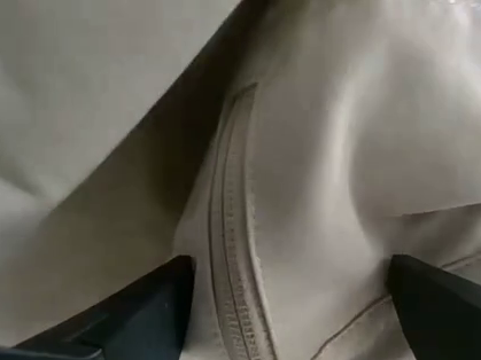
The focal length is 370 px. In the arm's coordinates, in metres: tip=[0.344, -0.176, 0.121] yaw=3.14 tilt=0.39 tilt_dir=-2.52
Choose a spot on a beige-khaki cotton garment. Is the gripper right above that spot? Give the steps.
Beige-khaki cotton garment: at (266, 150)
Going straight down, the gripper lands at: (291, 271)
Gap right in the picture ≈ -0.012 m
Gap up in the picture ≈ 0.035 m
Picture right, in the arm's axes = (cos(yaw), sin(yaw)) = (cos(3.14), sin(3.14)) = (-1.000, 0.002)
Picture up, in the arm's axes = (-sin(yaw), cos(yaw)) = (-0.002, -1.000)
Move = gap right · picture right + gap up · picture up = -0.012 · (-1.000, 0.002) + 0.035 · (-0.002, -1.000) = (0.012, -0.035) m
Target = tip + move = (0.344, -0.176) + (0.012, -0.035) = (0.356, -0.211) m
Distance to move = √(0.012² + (-0.035)²) = 0.037 m
Lined up (within 0.02 m)? 0.037 ≥ 0.02, so no
